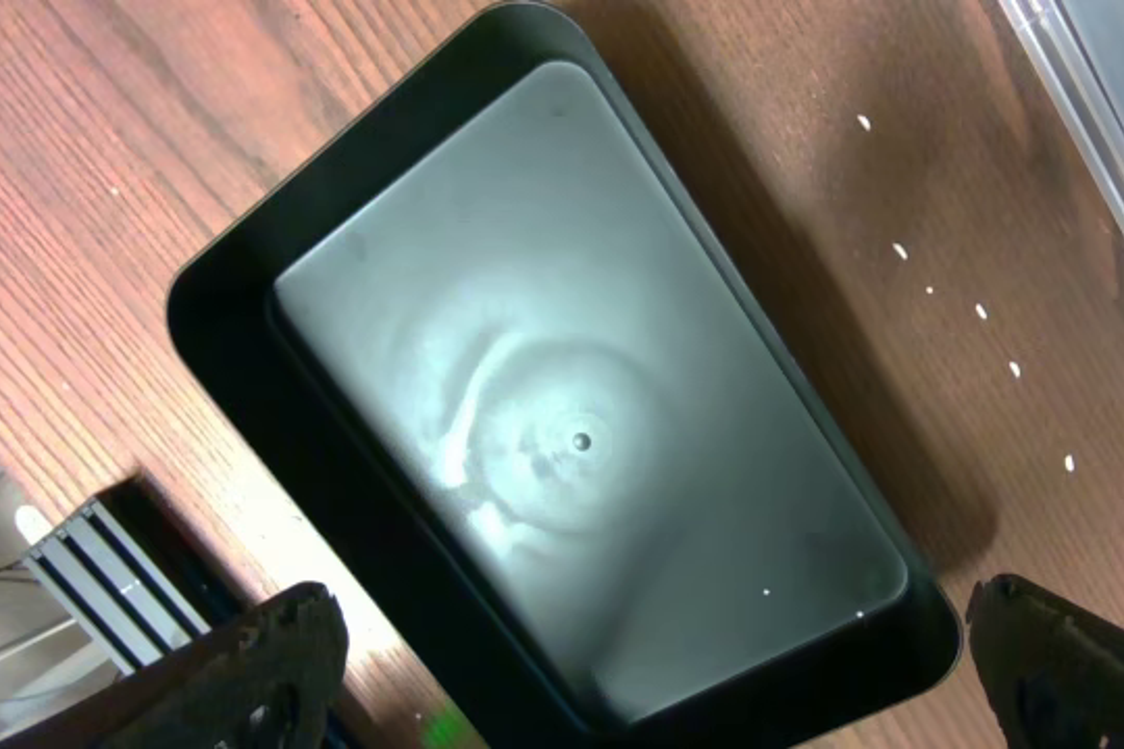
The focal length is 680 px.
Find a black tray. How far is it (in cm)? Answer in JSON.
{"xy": [475, 340], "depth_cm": 27.0}
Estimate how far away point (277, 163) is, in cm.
26.7
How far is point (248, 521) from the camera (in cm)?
31.3
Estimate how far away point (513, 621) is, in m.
0.303
